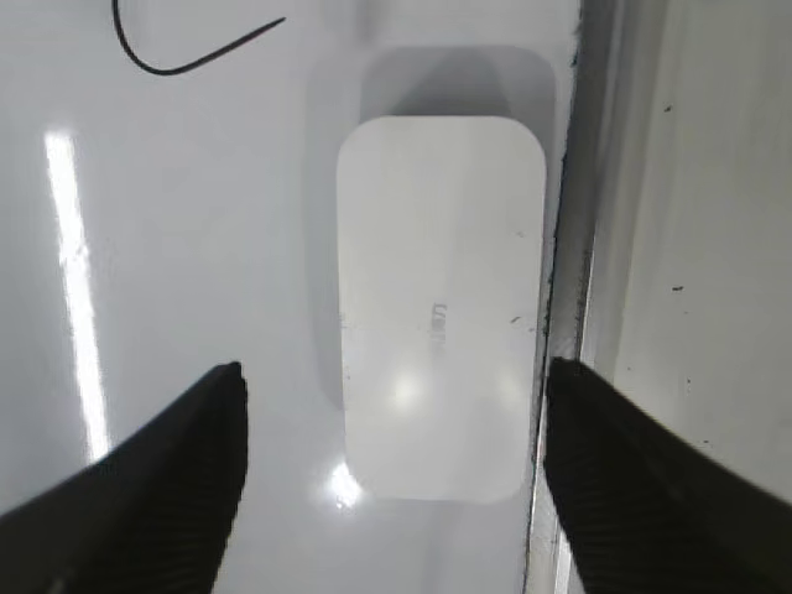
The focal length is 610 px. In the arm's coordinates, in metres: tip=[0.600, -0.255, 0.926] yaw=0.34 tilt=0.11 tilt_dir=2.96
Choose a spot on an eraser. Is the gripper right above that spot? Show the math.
Eraser: at (442, 303)
Spot straight below the gripper: (411, 272)
Offset right in the picture ~ 0.009 m
Offset up in the picture ~ -0.010 m
Picture right, in the arm's axes = (cos(yaw), sin(yaw)) = (cos(0.34), sin(0.34)) = (0.943, 0.333)
Picture up, in the arm's axes = (-sin(yaw), cos(yaw)) = (-0.333, 0.943)
Move = offset right * picture right + offset up * picture up = 0.009 * (0.943, 0.333) + (-0.010) * (-0.333, 0.943) = (0.012, -0.006) m
Target = tip + move = (0.600, -0.255) + (0.012, -0.006) = (0.612, -0.261) m
Distance to move = sqrt(0.012**2 + (-0.006)**2) = 0.013 m
Lined up (within 0.02 m)? 0.013 < 0.02, so yes
